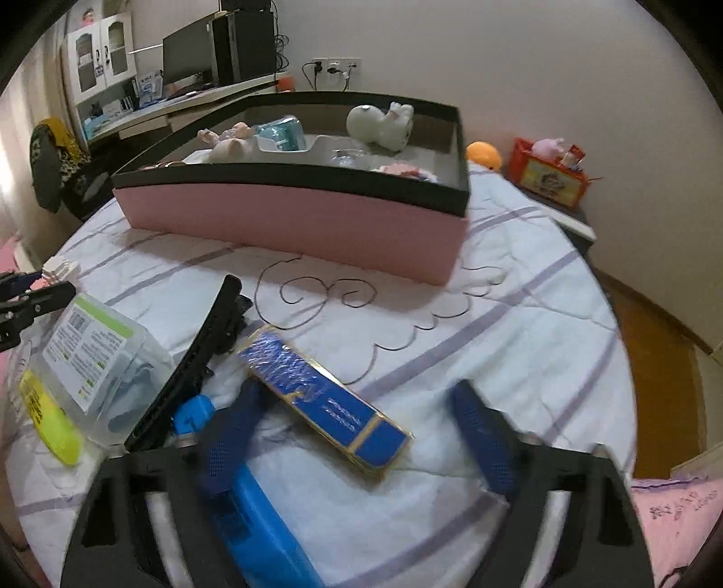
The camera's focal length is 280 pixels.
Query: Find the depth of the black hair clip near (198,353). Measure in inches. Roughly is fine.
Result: Its depth is about 4 in.
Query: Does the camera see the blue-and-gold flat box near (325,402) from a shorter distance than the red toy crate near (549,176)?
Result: Yes.
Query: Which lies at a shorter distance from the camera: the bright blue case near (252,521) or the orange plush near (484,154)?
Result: Looks like the bright blue case.
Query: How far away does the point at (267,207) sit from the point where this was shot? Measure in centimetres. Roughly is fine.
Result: 14 cm, roughly.
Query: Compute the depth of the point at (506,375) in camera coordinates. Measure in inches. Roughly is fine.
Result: Looks like 4 in.
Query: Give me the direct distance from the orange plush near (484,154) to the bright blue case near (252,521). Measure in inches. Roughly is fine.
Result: 42 in
